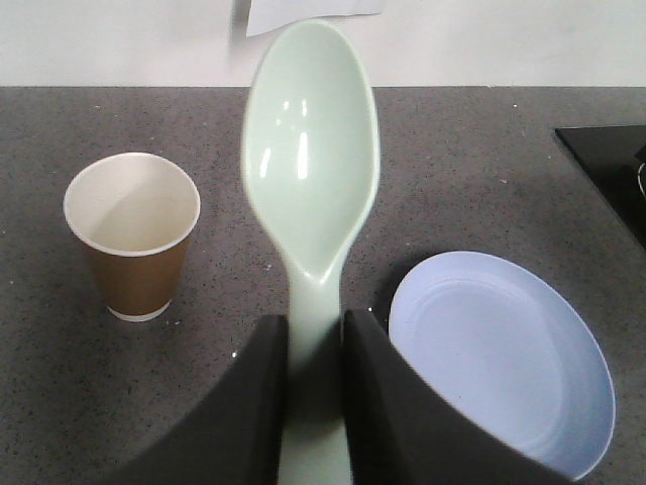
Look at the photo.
Input: Quick one: point column 554, row 304 or point column 47, row 308, which is farther out from the camera?
Output: point column 554, row 304
Input: Depth of point column 496, row 268 from the viewer (centimetres)? A rough figure will do. Number only.
Output: 53
Input: Point column 568, row 214 is how far from the camera (centimetres)? A rough figure will do. Number only.
Output: 65
Input: Please determine whether point column 387, row 135 is closer to the camera than point column 234, row 464.
Output: Nope
Input: Tell me the distance between the camera and point column 293, row 251. Measure in centimetres. A rough figure will do. Number only.
Output: 12
